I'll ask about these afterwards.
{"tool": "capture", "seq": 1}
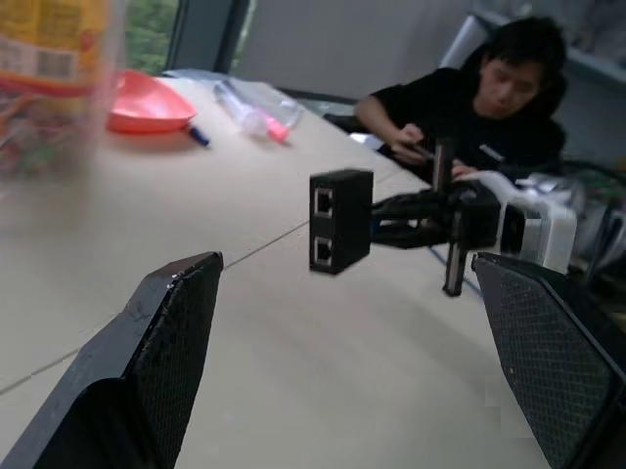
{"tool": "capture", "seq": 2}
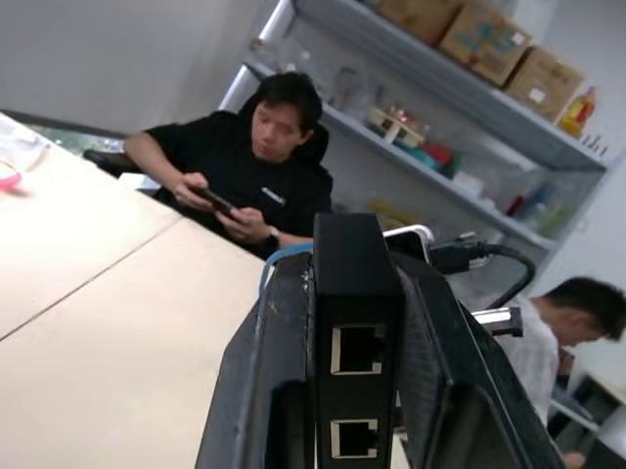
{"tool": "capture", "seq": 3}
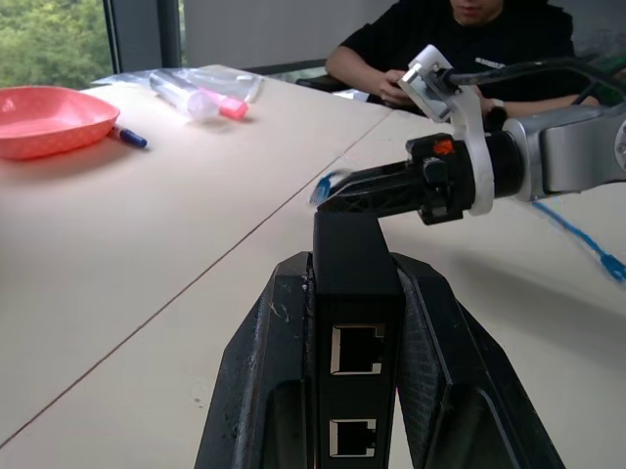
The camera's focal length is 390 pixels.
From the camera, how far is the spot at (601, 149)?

about 9.5 inches

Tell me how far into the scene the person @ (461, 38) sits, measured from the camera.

about 40.1 inches

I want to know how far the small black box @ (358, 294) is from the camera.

about 2.8 inches

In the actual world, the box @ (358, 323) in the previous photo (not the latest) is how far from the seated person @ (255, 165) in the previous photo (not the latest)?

about 41.5 inches

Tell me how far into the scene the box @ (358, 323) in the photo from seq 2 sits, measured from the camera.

about 2.9 inches

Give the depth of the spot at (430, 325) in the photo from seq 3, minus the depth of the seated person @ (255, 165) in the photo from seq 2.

-40.5 inches

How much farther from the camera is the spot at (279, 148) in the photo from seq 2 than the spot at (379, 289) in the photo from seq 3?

37.6 inches

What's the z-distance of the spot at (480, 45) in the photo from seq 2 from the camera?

about 52.9 inches

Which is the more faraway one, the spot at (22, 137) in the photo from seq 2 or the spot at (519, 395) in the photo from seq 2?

the spot at (22, 137) in the photo from seq 2

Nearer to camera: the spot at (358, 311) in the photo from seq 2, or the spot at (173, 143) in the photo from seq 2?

the spot at (358, 311) in the photo from seq 2

